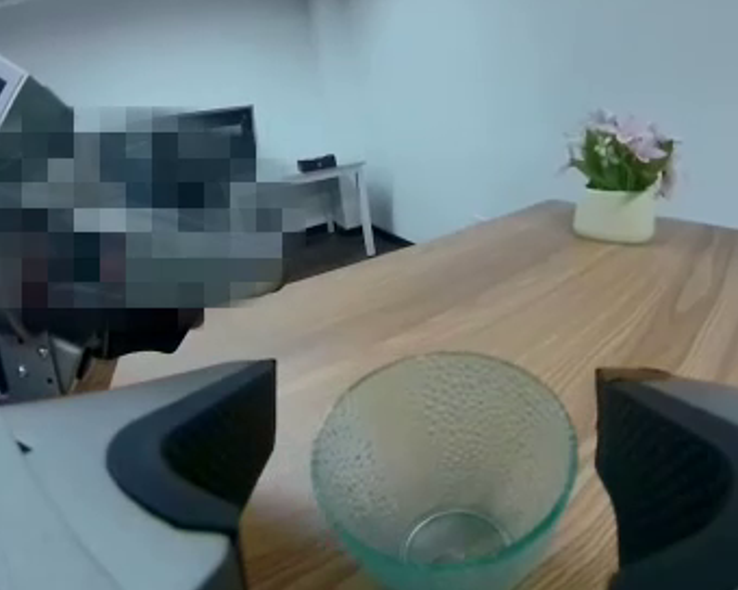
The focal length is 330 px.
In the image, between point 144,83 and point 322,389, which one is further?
point 144,83

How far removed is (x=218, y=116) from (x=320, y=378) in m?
3.067

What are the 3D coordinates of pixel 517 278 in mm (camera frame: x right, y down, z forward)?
(173, -14, 363)

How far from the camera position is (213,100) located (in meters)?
2.454

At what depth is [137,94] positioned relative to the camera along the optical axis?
2219mm

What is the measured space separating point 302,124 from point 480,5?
2.065 meters

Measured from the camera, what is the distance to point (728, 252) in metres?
0.278

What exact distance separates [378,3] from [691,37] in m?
2.017

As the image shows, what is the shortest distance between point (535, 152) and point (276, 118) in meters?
2.381

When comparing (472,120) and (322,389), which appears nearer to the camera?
(322,389)

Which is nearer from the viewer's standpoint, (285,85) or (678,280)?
(678,280)

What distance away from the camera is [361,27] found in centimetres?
200.3

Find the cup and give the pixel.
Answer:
[446, 473]

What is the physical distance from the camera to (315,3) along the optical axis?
2.072m

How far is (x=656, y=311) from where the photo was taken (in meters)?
0.245

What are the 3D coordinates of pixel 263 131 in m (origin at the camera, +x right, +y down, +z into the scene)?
(-0.998, -1.415, 2.698)

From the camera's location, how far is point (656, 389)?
0.181ft

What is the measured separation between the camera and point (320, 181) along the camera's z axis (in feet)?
10.132
